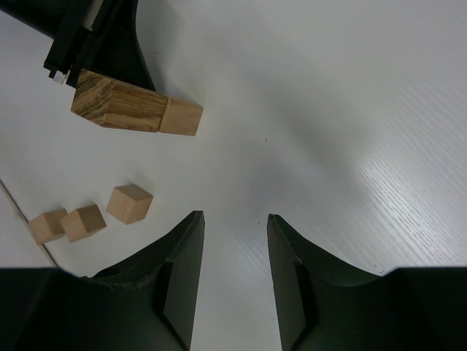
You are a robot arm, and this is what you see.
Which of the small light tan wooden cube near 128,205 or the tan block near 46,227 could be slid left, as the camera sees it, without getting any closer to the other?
the tan block

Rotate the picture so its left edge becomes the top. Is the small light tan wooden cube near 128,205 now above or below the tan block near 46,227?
below

